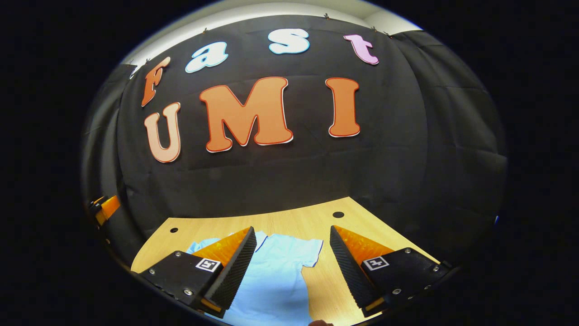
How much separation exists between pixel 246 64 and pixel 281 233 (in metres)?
0.79

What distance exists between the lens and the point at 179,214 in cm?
59.9

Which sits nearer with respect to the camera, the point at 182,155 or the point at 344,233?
the point at 344,233

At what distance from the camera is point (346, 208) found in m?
0.61

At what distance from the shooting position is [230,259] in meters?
0.08

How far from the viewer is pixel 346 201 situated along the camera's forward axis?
2.219 feet

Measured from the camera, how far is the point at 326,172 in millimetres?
660

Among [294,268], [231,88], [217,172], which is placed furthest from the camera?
[217,172]

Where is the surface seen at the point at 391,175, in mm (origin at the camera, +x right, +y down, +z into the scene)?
(520, 54, 620)

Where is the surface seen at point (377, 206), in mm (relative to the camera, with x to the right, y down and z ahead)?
(498, 255, 692)

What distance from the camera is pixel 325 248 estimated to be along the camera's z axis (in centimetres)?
38.2

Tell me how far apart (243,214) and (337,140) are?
0.61m

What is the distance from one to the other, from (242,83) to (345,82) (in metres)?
0.44

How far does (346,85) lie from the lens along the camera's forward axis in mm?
518

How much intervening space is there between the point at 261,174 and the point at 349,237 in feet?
1.76

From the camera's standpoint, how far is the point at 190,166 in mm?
551

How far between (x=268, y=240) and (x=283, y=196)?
0.855ft

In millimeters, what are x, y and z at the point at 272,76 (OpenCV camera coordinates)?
(-70, -412, 476)

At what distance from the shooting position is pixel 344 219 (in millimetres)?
523

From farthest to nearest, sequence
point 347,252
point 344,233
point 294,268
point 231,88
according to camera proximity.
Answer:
point 231,88 → point 294,268 → point 344,233 → point 347,252

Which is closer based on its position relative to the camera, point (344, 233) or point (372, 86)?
point (344, 233)

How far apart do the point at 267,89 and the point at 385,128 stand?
601mm

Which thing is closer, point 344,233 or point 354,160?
point 344,233
